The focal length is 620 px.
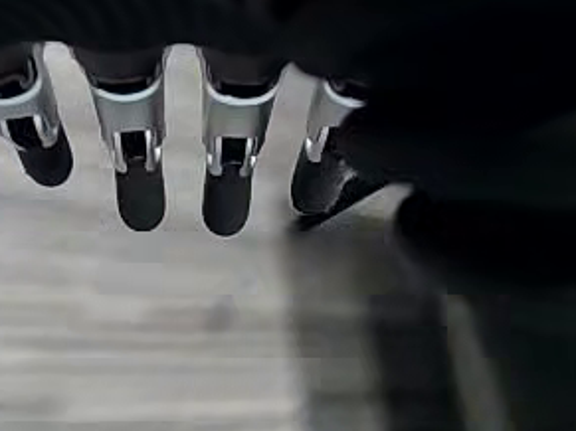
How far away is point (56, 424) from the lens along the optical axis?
52.3 centimetres

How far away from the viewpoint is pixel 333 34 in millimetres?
61

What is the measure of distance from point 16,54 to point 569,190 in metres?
0.108

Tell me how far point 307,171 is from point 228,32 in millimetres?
127

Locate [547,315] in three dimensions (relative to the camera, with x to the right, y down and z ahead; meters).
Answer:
(0.025, 0.010, 0.063)

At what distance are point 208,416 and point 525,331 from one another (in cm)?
59.8

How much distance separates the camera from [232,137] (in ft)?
0.580

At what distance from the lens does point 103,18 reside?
73 millimetres

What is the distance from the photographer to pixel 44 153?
176 mm

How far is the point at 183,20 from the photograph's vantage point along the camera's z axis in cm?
7.3

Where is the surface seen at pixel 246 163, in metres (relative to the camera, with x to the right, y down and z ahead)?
(-0.013, -0.016, 0.197)

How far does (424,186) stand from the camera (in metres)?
0.069

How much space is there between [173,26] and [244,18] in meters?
0.011

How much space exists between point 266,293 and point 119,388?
0.221m

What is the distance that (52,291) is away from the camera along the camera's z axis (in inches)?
22.48

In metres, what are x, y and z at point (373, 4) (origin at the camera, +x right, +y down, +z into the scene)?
(0.007, -0.017, 0.057)

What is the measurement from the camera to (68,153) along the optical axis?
19.0cm
